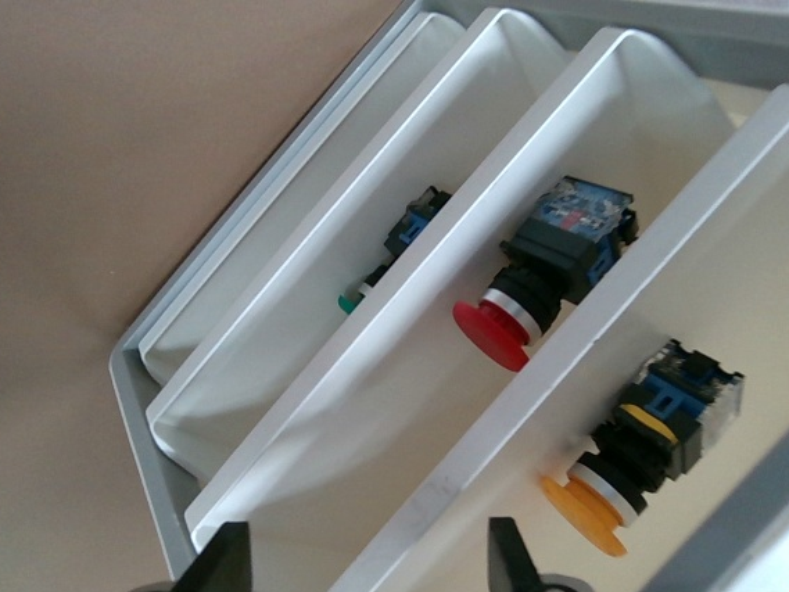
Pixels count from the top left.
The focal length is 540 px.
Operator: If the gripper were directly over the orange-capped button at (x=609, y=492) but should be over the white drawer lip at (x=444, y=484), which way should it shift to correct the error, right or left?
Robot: left
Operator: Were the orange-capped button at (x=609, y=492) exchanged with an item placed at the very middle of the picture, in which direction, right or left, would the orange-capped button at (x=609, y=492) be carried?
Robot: left
